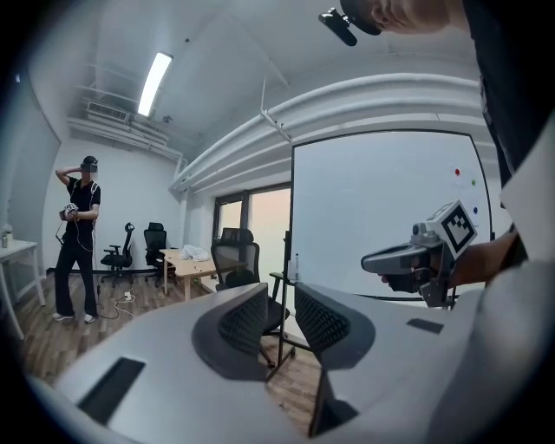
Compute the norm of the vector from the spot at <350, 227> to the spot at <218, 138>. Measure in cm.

256.4 cm.

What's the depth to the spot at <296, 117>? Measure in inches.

37.8 in.

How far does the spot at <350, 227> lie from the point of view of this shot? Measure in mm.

613 mm.

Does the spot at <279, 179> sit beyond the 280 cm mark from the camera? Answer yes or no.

No.

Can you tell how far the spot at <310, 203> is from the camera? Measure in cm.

73.2 cm.

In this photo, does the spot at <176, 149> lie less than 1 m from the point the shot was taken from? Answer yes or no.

No.

